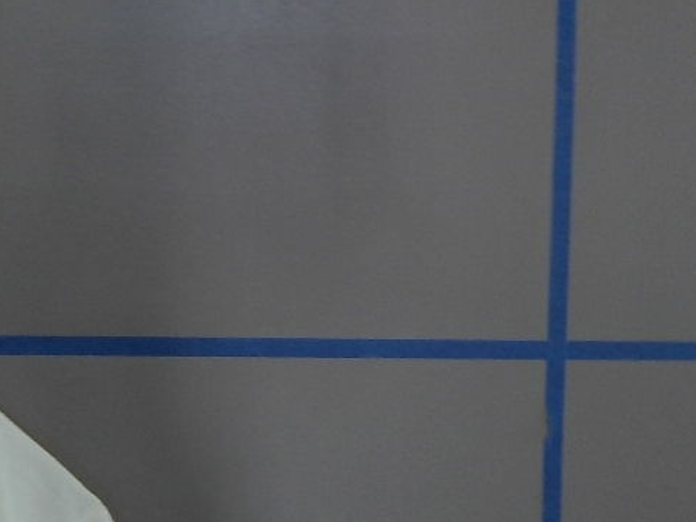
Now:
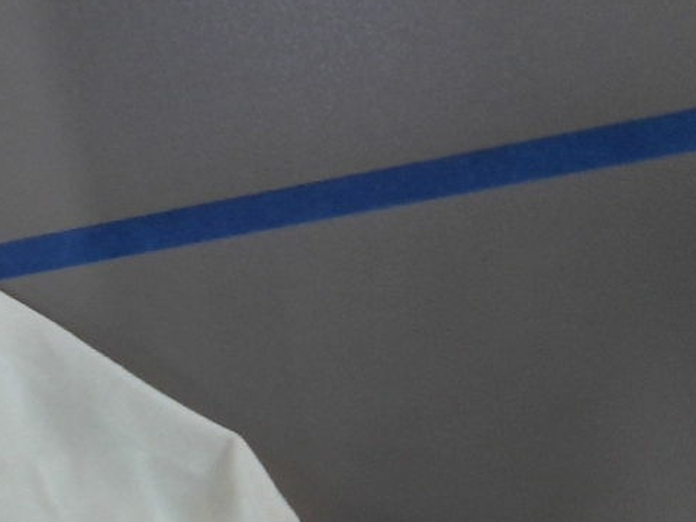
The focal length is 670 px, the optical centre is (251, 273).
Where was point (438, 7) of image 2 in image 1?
[200, 266]
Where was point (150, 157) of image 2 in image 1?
[40, 307]
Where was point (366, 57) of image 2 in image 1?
[161, 282]
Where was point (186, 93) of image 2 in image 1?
[66, 278]
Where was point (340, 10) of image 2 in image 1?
[153, 256]
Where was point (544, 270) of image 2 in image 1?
[225, 403]
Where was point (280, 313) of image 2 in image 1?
[93, 401]
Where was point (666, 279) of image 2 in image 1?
[279, 418]
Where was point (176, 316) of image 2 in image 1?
[37, 392]
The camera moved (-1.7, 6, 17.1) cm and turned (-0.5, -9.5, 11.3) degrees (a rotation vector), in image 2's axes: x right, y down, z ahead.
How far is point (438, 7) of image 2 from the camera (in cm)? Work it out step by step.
Match in image 1: (200, 266)
Lens distortion: small
Corrected for the turn = (200, 266) rotated by (0.5, 9.5, -11.3) degrees = (310, 259)
Parallax in y = 259 − 7 = 252 px
Pixels from centre = 259 − 273 = -14 px
Depth = (focal length × move down − pixels from centre × move ahead) ÷ parallax = (670 × 6 − (-14) × 17.1) ÷ 252 = (4020 − (-239.4)) ÷ 252 = 4259.4 ÷ 252 = 16.9 cm
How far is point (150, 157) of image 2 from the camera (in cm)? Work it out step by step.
Match in image 1: (40, 307)
Lens distortion: small
Corrected for the turn = (40, 307) rotated by (0.5, 9.5, -11.3) degrees = (166, 329)
Parallax in y = 329 − 157 = 172 px
Pixels from centre = 329 − 273 = 56 px
Depth = (focal length × move down − pixels from centre × move ahead) ÷ parallax = (670 × 6 − 56 × 17.1) ÷ 172 = (4020 − 957.6) ÷ 172 = 3062.4 ÷ 172 = 17.8 cm
